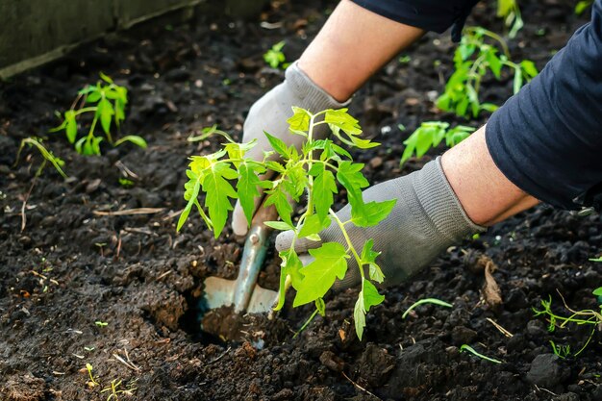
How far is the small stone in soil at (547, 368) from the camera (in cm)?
196.0
